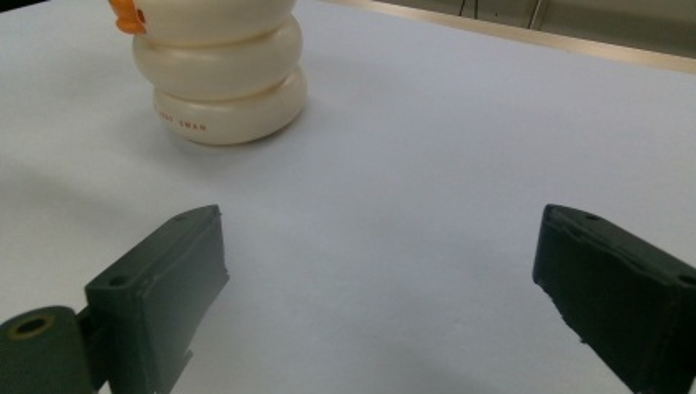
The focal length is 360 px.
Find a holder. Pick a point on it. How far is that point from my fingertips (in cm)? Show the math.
Where the fingertips would meet: at (375, 217), depth: about 11.2 cm
Holder: at (220, 74), depth: about 19.3 cm
Forward = object depth - fingertip depth = 19.3 - 11.2 = 8.1 cm
Right of the fingertips: about -7.8 cm
Down from the fingertips: about -7.3 cm
Distance = sqrt(forward^2 + right^2 + down^2) = sqrt(8.1^2 + (-7.8)^2 + (-7.3)^2) = 13.4 cm
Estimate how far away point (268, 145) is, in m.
0.23
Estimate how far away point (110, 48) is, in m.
0.35
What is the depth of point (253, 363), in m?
0.14
